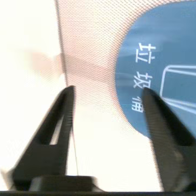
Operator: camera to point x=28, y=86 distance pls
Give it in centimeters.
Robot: It's 15.1 cm away.
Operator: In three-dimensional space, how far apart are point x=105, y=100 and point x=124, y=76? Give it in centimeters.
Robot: Somewhere around 2.5 cm.
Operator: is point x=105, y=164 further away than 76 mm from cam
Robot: Yep.
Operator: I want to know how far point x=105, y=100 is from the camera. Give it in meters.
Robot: Depth: 0.133 m.
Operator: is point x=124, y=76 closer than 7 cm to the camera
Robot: Nope.
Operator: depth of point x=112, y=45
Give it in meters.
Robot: Close to 0.110 m.
